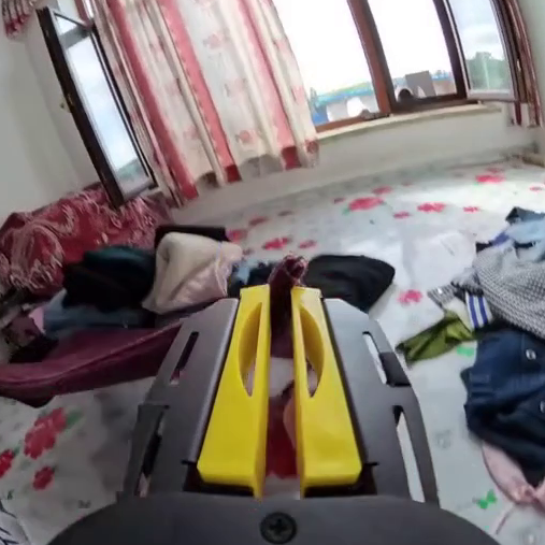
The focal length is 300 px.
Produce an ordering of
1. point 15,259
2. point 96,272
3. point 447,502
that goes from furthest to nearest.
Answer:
point 15,259, point 96,272, point 447,502

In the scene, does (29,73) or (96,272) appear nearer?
(96,272)

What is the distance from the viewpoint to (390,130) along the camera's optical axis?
1784mm

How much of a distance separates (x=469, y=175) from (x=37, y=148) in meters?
2.84

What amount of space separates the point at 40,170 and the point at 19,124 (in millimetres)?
378

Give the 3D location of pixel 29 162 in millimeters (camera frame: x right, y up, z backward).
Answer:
(-1607, 762, -1546)

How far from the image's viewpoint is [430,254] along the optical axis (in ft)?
3.15

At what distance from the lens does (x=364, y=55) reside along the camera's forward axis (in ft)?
5.62

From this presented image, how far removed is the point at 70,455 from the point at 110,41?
85.09 inches

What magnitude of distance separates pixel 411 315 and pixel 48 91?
2750 mm

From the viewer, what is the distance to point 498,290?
0.60 metres

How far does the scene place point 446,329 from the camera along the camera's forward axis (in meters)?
0.62

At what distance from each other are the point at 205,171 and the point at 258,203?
41.4 centimetres

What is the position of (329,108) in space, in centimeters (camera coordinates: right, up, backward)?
(39.6, 112.8, -189.3)

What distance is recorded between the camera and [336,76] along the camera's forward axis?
5.893ft

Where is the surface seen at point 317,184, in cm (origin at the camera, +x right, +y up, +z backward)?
(30.1, 58.3, -194.5)

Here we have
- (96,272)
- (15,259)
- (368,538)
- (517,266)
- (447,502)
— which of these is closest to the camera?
(368,538)

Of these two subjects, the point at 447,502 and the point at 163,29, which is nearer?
the point at 447,502

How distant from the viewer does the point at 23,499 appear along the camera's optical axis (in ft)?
1.50

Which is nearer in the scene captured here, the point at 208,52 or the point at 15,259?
the point at 15,259

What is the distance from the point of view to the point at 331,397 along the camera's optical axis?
7.2cm

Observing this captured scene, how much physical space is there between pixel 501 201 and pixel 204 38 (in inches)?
72.18

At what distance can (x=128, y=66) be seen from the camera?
150.3 cm
